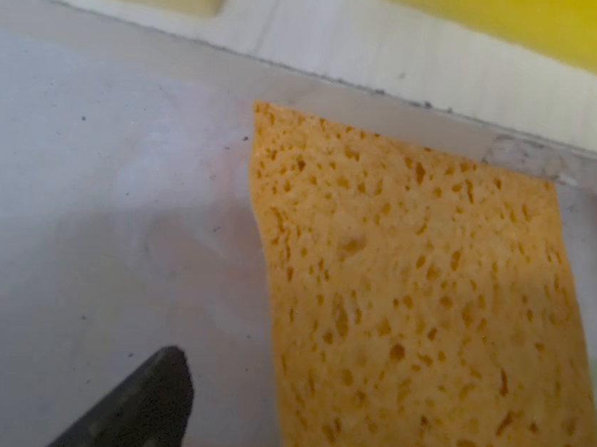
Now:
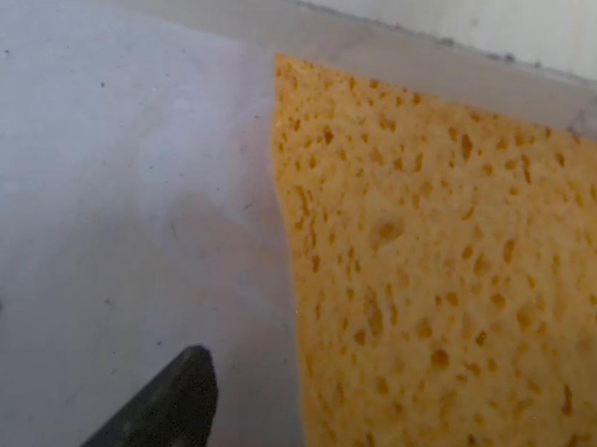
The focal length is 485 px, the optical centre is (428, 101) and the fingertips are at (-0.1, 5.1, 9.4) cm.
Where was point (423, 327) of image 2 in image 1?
[383, 326]
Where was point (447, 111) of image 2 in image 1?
[402, 143]
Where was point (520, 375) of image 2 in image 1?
[465, 363]
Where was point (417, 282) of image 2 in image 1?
[378, 288]
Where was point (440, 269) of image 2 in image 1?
[397, 276]
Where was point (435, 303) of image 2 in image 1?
[393, 305]
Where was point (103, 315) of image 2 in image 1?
[79, 330]
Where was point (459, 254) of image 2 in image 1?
[414, 263]
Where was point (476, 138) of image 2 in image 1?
[428, 166]
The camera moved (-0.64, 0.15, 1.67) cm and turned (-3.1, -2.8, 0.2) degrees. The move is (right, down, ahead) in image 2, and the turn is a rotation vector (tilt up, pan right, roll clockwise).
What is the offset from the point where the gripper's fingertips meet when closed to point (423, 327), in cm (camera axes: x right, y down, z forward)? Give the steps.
Same point in image 1: (383, 326)
Lens distortion: small
With the camera's turn undone = (383, 326) rotated by (3.1, 2.8, -0.2) degrees = (408, 294)
Disparity in y = 294 - 327 = -33 px
Pixels from centre = 294 - 101 = 193 px
Depth = (focal length * move down - pixels from centre * move ahead) / disparity = (485 * 0.15 - 193 * 1.67) / (-33) = (72.75 - 322.31) / (-33) = -249.56 / (-33) = 7.6 cm
Right of the camera ≈ -0.1 cm
Down from the camera ≈ 3.3 cm
Offset = (right, down, depth) - fingertips = (-0.1, 3.3, 7.6) - (-0.1, 5.1, 9.4) = (0.0, -1.8, -1.8) cm
If I closed now, would that point be between the fingertips? no
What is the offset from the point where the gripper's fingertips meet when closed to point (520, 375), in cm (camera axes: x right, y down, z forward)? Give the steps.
Same point in image 1: (465, 363)
Lens distortion: small
With the camera's turn undone = (465, 363) rotated by (3.1, 2.8, -0.2) degrees = (488, 331)
Disparity in y = 331 - 375 = -44 px
Pixels from centre = 331 - 101 = 230 px
Depth = (focal length * move down - pixels from centre * move ahead) / disparity = (485 * 0.15 - 230 * 1.67) / (-44) = (72.75 - 384.1) / (-44) = -311.35 / (-44) = 7.1 cm
Right of the camera ≈ 1.4 cm
Down from the camera ≈ 3.7 cm
Offset = (right, down, depth) - fingertips = (1.4, 3.7, 7.1) - (-0.1, 5.1, 9.4) = (1.5, -1.4, -2.3) cm
If I closed now, would that point be between the fingertips? no
